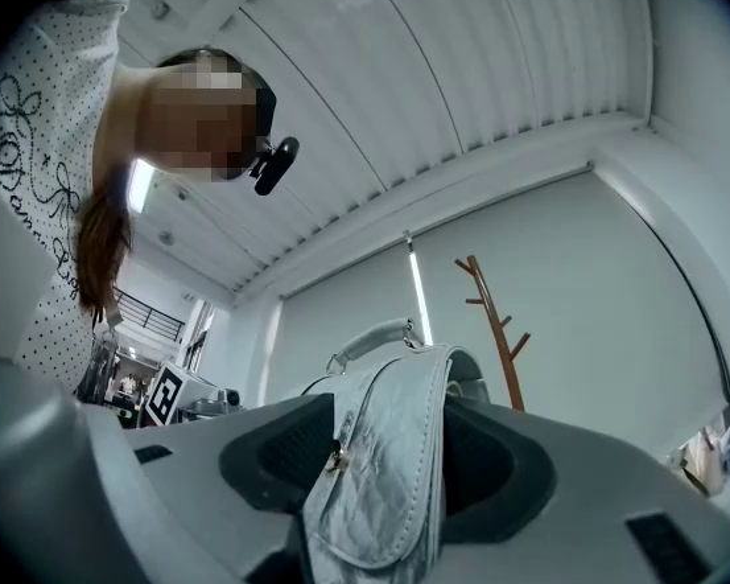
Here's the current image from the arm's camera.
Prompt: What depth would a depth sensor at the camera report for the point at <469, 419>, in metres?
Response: 0.06 m

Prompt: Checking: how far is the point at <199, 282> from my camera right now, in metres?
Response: 2.41 m

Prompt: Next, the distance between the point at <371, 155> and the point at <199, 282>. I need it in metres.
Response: 2.73 m

